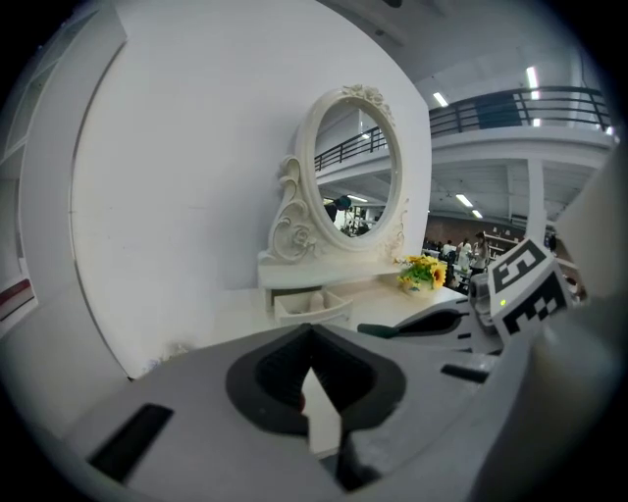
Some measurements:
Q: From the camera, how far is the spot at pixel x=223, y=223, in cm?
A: 42.3 centimeters
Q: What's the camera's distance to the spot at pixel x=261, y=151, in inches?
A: 16.2 inches
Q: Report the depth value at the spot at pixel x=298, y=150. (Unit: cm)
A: 38.7 centimeters
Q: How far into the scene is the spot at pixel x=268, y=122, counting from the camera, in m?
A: 0.389 meters
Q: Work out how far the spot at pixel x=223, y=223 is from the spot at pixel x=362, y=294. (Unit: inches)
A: 20.9 inches
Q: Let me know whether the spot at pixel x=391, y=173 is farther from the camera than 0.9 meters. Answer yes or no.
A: no
